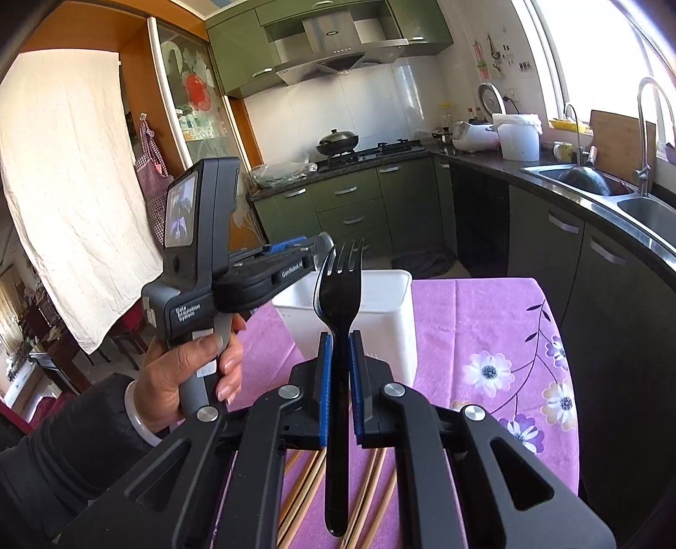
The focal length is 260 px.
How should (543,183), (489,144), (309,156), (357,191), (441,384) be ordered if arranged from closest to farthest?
(441,384) → (543,183) → (489,144) → (357,191) → (309,156)

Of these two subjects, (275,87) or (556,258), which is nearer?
(556,258)

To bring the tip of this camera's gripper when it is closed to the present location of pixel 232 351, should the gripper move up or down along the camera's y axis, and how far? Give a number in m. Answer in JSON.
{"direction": "down", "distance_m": 0.022}

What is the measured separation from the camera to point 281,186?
5.484 ft

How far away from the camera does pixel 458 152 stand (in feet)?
4.164

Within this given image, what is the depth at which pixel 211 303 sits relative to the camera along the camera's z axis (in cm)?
14.9

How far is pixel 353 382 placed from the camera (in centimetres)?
8.8

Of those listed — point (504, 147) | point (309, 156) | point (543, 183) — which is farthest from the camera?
point (309, 156)

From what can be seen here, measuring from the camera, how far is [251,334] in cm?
50.4

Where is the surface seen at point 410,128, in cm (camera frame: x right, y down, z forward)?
(63.8, -128.2, 188.6)

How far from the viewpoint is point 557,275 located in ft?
1.949

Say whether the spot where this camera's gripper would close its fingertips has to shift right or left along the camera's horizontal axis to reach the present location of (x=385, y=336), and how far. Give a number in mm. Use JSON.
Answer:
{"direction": "right", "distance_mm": 45}

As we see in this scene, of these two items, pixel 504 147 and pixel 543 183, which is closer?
pixel 543 183

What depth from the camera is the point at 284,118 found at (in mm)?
1864

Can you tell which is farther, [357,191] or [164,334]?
[357,191]

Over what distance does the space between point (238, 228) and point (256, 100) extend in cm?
124.5

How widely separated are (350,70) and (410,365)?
2268 millimetres

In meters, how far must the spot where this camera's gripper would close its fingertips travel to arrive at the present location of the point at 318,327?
0.139

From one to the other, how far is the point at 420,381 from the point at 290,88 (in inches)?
89.71

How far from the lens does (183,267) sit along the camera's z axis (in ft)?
0.489

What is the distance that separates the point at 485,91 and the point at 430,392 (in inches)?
63.47

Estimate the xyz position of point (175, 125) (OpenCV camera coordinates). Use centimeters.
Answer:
(-77.1, -73.8, 91.2)

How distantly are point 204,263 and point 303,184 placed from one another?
1.643m

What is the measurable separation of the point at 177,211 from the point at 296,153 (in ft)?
6.983

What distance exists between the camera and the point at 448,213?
1.607 metres

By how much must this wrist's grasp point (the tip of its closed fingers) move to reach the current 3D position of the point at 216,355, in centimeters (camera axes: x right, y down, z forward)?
(-9.5, 2.4, 5.4)

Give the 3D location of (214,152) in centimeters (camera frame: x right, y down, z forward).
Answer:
(-74.3, -77.1, 133.4)
